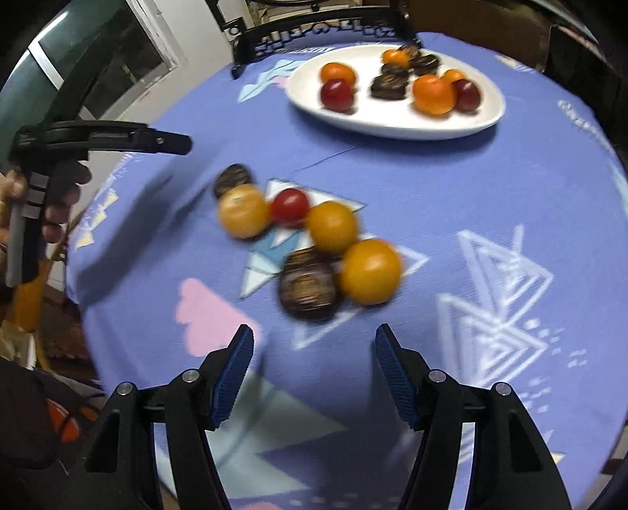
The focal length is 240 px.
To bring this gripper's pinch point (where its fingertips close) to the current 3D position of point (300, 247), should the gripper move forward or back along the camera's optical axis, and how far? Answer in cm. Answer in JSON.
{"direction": "forward", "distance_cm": 4.6}

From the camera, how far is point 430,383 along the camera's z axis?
71 millimetres

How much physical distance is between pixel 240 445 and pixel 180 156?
0.341 meters

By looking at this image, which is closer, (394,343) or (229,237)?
(394,343)

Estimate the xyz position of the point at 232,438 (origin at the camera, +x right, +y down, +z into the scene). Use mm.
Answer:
(-56, 116, 127)

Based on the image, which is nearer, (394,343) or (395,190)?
(394,343)

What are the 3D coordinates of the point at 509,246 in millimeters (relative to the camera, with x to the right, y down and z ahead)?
(144, -15, 136)

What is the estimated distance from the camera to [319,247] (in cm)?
14.9

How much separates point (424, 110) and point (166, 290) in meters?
0.300

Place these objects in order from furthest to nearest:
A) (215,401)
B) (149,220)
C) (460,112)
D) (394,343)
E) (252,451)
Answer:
(149,220)
(460,112)
(252,451)
(394,343)
(215,401)

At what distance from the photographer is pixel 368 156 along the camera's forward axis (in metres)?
0.195

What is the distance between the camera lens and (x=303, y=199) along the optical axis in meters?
0.166

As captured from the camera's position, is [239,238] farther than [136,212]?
No

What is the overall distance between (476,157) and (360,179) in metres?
0.118

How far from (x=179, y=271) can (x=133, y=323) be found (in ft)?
0.250

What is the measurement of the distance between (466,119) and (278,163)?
20.5cm

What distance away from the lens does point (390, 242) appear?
0.161m

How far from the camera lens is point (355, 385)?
0.130m

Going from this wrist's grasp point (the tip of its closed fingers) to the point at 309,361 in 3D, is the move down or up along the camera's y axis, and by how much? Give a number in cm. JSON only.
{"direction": "down", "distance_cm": 2.2}

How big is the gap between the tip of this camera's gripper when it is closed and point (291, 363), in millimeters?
32

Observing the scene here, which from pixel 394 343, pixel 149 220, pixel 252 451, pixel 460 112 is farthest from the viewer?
pixel 149 220

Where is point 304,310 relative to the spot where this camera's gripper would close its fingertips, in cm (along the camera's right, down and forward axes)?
(-0.7, -1.1, 1.0)

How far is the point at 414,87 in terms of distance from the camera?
175 mm

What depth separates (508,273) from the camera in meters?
0.130

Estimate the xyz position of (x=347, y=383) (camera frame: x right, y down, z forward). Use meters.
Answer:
(0.019, 0.069, 0.131)

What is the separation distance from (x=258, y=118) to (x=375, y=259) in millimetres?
251

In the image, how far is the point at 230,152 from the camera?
0.797ft
